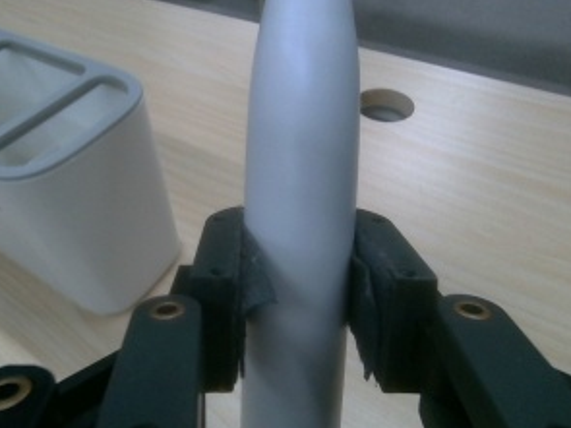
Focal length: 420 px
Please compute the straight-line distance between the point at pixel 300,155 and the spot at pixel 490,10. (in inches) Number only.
85.6
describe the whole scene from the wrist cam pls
Two black gripper fingers are closed around a smooth, pale grey-blue rod-like object held upright in the frame. Behind it is a light wood-grain surface with a round hole in it. A white container with a grey divided rim stands on the left.
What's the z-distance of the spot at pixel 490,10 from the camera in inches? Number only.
73.6
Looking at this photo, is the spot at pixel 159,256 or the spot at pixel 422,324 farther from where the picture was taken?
spot at pixel 159,256
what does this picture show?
A black two-finger gripper holding a smooth pale grey-blue object over a light wood tabletop, with a white divided holder to the left.
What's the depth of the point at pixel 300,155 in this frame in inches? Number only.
3.2
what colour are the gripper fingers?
The gripper fingers are black.
